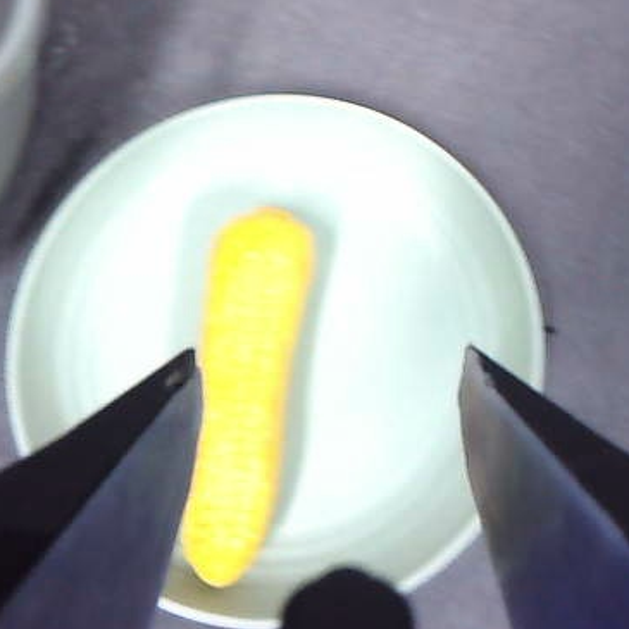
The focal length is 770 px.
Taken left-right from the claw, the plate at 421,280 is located 3.7 centimetres to the right.
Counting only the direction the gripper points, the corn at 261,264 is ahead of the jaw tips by 14.8 centimetres.
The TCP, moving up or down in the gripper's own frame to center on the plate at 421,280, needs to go 7.0 centimetres down.
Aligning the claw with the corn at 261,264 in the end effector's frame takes 2.7 centimetres to the left and 4.8 centimetres down.
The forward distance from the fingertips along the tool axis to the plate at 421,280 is 18.0 centimetres.
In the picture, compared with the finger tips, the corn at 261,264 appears higher.
